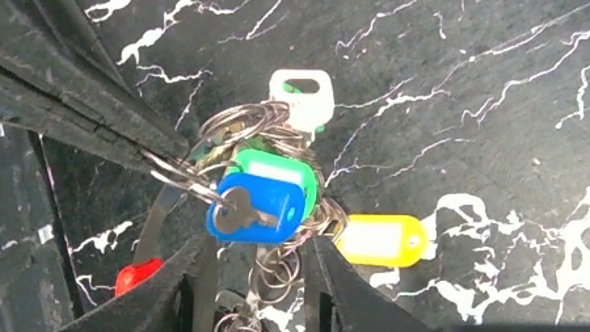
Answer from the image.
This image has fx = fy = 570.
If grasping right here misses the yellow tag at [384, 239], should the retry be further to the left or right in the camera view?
right
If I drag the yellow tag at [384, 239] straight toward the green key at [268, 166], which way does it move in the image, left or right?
left
